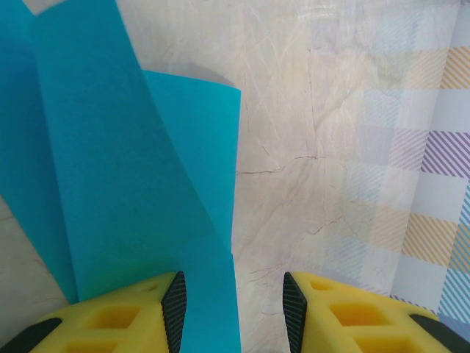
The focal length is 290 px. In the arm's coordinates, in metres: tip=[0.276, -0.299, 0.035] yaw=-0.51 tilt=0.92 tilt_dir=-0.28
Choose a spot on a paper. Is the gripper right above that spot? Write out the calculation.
Paper: pixel (147, 213)
Going straight down, the gripper lands at: (198, 270)
Offset right in the image ≈ -0.019 m
Offset up in the image ≈ 0.027 m
Image right, in the arm's axes = (cos(yaw), sin(yaw)) = (cos(-0.51), sin(-0.51)) = (0.873, -0.488)
Image up, in the arm's axes = (-sin(yaw), cos(yaw)) = (0.488, 0.873)
Move = offset right × image right + offset up × image up = -0.019 × (0.873, -0.488) + 0.027 × (0.488, 0.873) = (-0.003, 0.033) m
Target = tip + move = (0.276, -0.299) + (-0.003, 0.033) = (0.273, -0.266) m
Length of the move = √((-0.003)² + 0.033²) = 0.033 m
Lined up (within 0.02 m)? 0.033 ≥ 0.02, so no
